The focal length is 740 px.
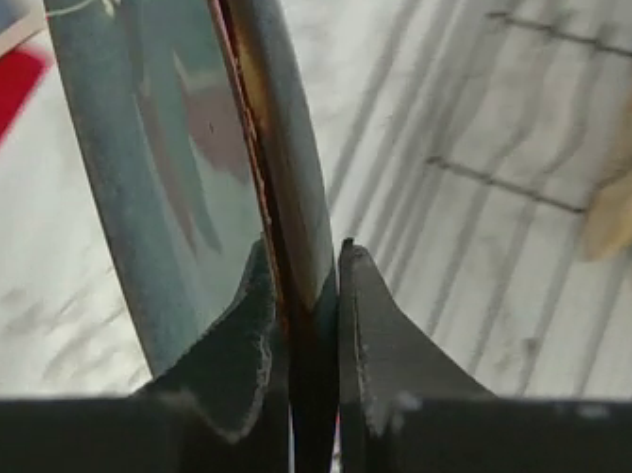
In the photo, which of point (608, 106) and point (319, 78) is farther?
point (319, 78)

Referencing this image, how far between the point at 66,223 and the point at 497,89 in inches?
12.68

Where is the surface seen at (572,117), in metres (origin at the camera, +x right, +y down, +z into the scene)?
(0.171, -0.079, 0.481)

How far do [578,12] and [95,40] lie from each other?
0.405 meters

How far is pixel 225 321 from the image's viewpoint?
0.104 m

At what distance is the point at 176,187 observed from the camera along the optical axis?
0.170m

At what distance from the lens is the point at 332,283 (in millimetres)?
113

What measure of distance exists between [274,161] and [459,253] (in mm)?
395

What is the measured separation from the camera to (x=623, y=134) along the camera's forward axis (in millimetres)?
459

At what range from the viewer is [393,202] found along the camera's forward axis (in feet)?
1.626

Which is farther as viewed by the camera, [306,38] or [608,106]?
[306,38]

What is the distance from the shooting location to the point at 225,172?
14.3cm

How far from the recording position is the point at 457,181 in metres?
0.489

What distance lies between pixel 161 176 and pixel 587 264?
14.01 inches

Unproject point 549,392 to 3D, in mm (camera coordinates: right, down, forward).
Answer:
(142, 93, 454)

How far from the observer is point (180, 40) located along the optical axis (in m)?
0.141

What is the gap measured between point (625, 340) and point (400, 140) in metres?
0.189

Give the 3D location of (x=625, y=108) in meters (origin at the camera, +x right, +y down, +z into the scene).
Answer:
(0.204, -0.085, 0.475)

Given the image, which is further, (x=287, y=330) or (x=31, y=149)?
(x=31, y=149)

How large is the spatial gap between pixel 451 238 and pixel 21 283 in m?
0.308

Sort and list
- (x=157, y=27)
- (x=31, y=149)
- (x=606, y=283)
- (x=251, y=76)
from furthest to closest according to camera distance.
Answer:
(x=31, y=149)
(x=606, y=283)
(x=157, y=27)
(x=251, y=76)

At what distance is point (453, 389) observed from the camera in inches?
3.18

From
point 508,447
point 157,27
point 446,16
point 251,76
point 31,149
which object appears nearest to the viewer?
point 508,447
